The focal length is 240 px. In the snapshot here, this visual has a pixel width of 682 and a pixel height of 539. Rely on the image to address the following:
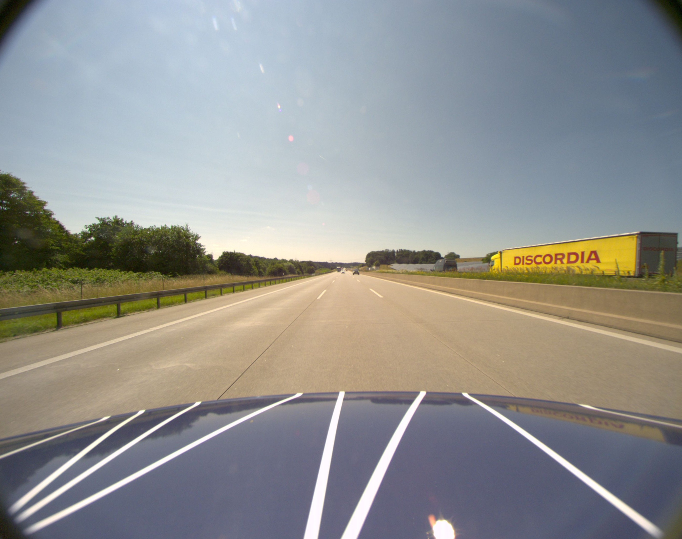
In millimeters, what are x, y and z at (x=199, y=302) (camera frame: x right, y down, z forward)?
(-8201, 1758, 13780)

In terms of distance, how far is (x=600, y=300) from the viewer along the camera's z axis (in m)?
5.93

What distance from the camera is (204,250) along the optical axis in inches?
1431

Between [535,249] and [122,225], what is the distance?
53.9 meters

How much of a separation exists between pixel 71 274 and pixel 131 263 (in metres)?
9.24

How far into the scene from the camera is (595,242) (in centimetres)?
1885

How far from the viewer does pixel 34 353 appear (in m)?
5.37

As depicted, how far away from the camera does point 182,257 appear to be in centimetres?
3344

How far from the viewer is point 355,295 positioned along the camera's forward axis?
15114mm

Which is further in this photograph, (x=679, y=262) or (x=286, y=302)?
(x=679, y=262)

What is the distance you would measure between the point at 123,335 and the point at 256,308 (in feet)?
15.6

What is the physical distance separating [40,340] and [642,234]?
2997 cm

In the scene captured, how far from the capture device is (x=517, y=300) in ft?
28.6

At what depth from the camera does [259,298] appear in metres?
14.9

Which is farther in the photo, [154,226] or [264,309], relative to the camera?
[154,226]

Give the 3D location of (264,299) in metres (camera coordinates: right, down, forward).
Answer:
(-4.71, 1.65, 14.46)

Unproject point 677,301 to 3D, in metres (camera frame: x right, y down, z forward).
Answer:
(6.67, 0.58, 4.77)

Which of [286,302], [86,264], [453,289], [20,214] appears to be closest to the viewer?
[286,302]

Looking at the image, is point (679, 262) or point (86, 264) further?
point (86, 264)

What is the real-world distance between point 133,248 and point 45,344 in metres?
32.0

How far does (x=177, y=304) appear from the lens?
13462mm

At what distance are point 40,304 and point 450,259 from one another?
3158 centimetres

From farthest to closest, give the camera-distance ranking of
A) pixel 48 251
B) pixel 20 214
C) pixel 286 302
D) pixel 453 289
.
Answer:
1. pixel 48 251
2. pixel 20 214
3. pixel 453 289
4. pixel 286 302
